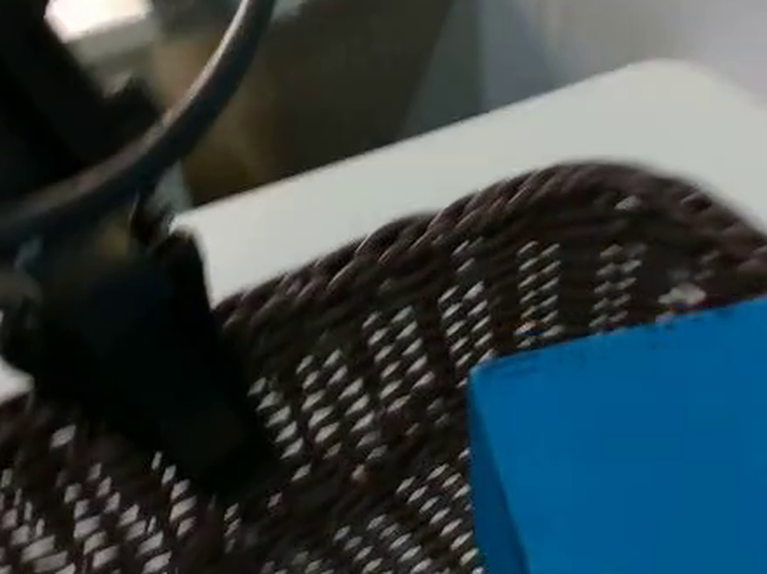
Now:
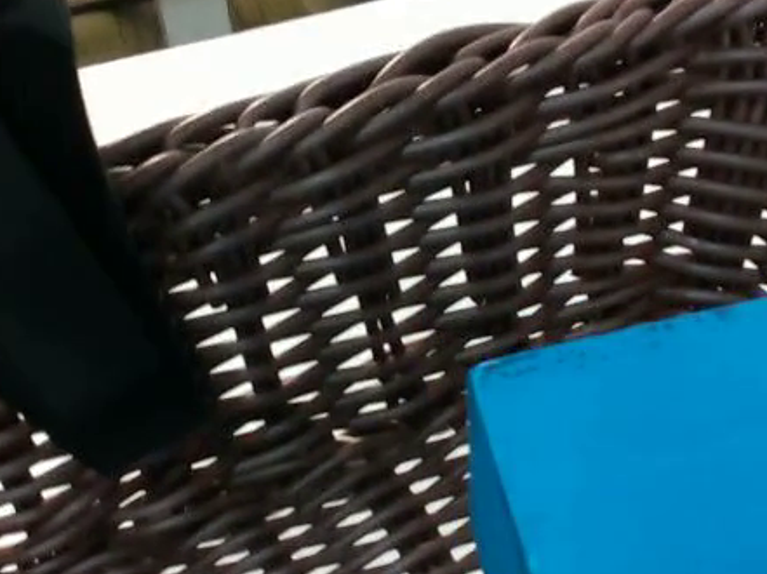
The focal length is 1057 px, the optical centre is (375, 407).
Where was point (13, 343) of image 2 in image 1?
[161, 435]
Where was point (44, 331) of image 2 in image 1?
[178, 426]
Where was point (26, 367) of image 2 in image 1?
[168, 449]
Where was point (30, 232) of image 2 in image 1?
[176, 367]
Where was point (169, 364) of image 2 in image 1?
[249, 441]
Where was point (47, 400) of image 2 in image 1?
[180, 469]
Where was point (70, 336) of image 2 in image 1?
[192, 428]
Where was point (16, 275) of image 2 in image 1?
[167, 393]
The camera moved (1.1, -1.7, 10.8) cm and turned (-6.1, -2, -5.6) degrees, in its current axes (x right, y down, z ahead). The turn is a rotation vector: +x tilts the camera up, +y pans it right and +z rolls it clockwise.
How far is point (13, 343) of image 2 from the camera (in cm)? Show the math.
Match in image 1: (161, 435)
Lens distortion: small
Without the rotation = (161, 435) rotated by (6.1, 2, 5.6) degrees = (202, 303)
Parallax in x = 202 - 13 = 189 px
Pixels from centre = 202 - 375 = -173 px
Depth = (focal length × move right - pixels from centre × move ahead) / parallax = (1057 × 1.1 - (-173) × 10.8) / 189 = (1162.7 - (-1868.4)) / 189 = 3031.1 / 189 = 16.0 cm
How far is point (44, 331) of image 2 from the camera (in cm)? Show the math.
Match in image 1: (178, 426)
Lens distortion: small
Without the rotation = (178, 426) rotated by (6.1, 2, 5.6) degrees = (220, 296)
Parallax in x = 220 - 44 = 176 px
Pixels from centre = 220 - 375 = -155 px
Depth = (focal length × move right - pixels from centre × move ahead) / parallax = (1057 × 1.1 - (-155) × 10.8) / 176 = (1162.7 - (-1674)) / 176 = 2836.7 / 176 = 16.1 cm
